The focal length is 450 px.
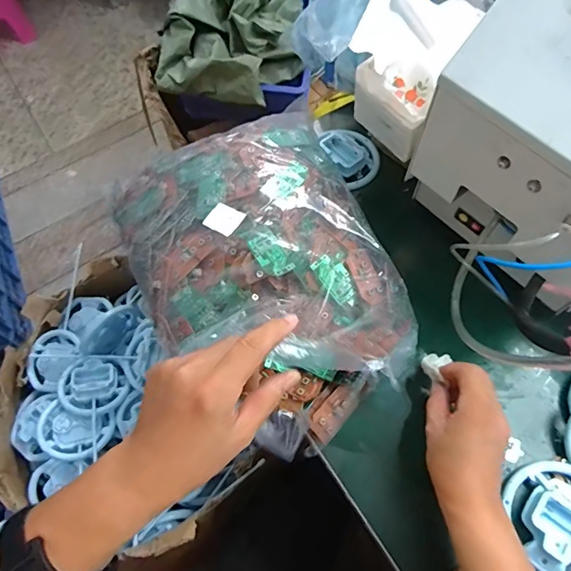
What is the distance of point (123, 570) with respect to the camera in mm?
681

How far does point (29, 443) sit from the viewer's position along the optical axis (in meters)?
0.671

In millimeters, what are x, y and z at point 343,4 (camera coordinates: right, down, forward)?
(59, -286, 461)

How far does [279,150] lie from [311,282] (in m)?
0.164

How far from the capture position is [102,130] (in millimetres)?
1725

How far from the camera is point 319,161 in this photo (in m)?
0.527

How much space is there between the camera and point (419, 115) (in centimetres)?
45.2

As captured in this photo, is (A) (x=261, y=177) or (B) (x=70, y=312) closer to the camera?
(A) (x=261, y=177)

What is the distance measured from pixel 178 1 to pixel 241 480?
37.49 inches

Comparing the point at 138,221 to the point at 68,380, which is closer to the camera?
the point at 138,221

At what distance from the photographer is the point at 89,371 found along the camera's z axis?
69.7 centimetres

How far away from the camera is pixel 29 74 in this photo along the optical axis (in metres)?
1.836

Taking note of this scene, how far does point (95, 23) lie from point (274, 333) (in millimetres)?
2293

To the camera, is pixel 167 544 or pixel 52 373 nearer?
pixel 167 544

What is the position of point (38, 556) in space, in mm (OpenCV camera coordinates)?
(-156, 171, 283)

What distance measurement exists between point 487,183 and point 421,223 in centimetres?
14.4

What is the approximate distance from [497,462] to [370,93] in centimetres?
37.2

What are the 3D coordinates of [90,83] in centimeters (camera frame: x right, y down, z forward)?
(-77.8, -80.4, 181.7)

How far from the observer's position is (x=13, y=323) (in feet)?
4.043

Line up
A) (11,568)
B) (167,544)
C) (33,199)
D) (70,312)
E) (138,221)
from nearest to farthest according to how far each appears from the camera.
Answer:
(11,568) < (138,221) < (167,544) < (70,312) < (33,199)

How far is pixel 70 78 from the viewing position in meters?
1.889

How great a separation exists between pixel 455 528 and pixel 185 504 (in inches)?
16.52

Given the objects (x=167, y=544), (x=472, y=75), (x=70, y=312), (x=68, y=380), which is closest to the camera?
(x=472, y=75)
